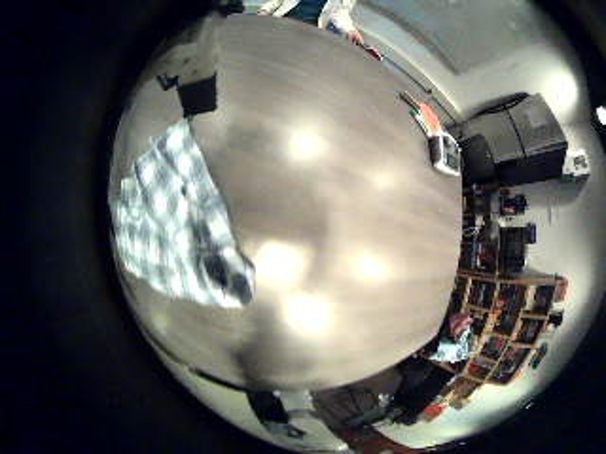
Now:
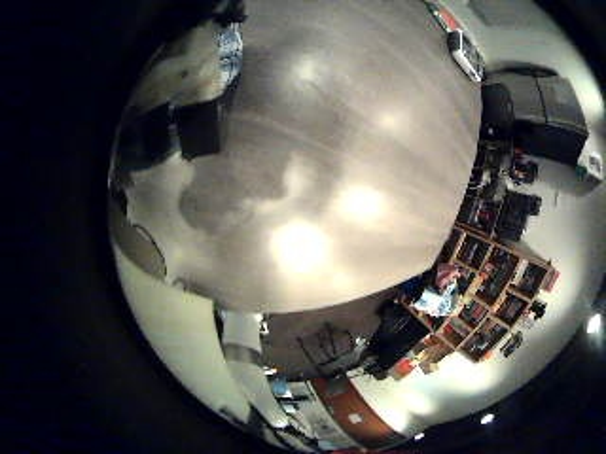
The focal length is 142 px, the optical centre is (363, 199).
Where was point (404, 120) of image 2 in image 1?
[401, 263]
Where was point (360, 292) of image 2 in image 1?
[383, 366]
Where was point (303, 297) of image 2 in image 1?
[346, 376]
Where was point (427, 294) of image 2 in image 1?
[442, 345]
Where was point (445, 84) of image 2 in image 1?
[430, 205]
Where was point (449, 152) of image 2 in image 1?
[437, 258]
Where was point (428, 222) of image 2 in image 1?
[427, 311]
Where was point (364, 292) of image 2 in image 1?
[386, 365]
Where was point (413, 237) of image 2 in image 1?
[417, 325]
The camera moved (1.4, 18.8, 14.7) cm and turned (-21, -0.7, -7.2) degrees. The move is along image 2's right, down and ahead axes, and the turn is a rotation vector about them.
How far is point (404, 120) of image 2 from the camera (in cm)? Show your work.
In image 1: (401, 263)
Lens distortion: too large to triangulate
Depth by eye ≈ 23.1 cm
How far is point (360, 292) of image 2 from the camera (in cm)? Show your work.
In image 1: (383, 366)
Lens distortion: too large to triangulate
Depth by eye ≈ 28.9 cm
